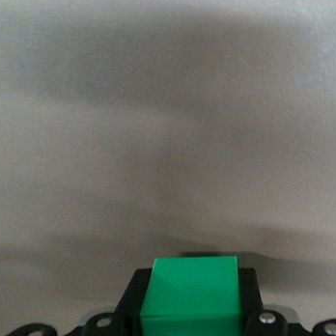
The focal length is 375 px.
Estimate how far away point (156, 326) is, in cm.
12.3
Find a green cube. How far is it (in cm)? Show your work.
Pixel: (190, 313)
Endpoints: (140, 319), (240, 319)
Span in the image = 240 - 140 = 100 px
Real span ≈ 3.3 cm
Depth = focal length · real span / span in the image = 375 · 3.3 / 100 = 12.4 cm
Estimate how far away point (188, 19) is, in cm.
14.1
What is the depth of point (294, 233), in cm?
16.1
